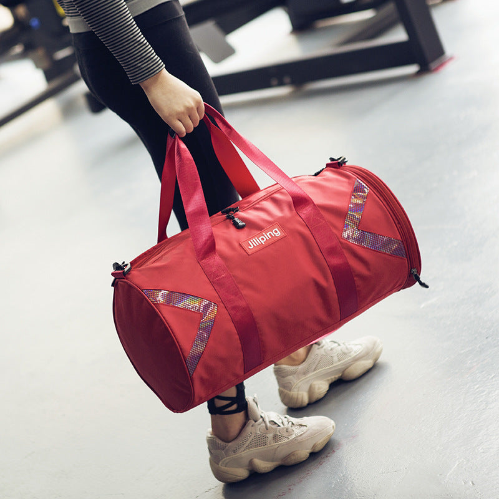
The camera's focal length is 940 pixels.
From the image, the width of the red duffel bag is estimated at 0.5m.
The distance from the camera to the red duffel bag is 1.5m.
